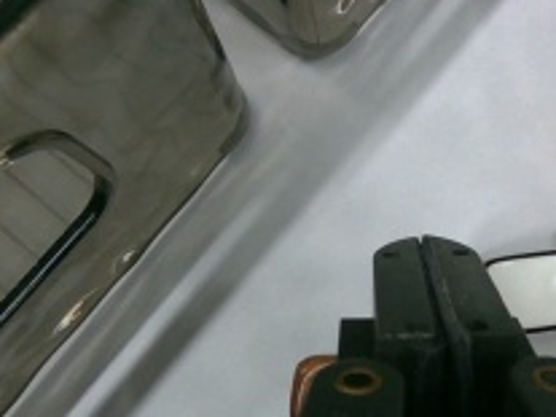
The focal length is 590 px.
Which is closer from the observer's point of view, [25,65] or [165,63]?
[25,65]

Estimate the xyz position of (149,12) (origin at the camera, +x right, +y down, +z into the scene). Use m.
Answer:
(-0.018, -0.028, 0.089)

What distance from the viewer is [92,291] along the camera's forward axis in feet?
0.434

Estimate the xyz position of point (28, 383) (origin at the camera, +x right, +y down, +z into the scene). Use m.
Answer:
(-0.055, 0.039, 0.137)

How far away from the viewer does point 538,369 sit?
67 millimetres

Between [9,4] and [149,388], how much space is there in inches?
3.59

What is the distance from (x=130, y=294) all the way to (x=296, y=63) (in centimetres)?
6.9

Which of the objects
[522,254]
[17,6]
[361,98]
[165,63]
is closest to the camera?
[17,6]

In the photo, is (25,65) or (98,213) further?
(98,213)

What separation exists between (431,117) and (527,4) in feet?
0.129

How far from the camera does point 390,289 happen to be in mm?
88

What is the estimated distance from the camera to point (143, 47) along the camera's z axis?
0.305 ft

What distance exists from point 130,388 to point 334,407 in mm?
85

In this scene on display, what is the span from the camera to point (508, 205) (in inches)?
5.21

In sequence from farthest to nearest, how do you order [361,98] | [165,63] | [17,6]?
[361,98]
[165,63]
[17,6]

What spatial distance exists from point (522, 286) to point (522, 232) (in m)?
0.016

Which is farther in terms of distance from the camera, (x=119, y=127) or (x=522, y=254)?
(x=522, y=254)

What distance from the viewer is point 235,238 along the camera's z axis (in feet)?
0.464

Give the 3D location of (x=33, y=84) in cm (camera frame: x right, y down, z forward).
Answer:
(-3.0, -1.5, 8.0)

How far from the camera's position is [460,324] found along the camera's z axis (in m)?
0.076

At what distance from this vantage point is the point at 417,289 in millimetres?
87

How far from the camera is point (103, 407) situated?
138 mm

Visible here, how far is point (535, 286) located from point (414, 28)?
7.1 cm
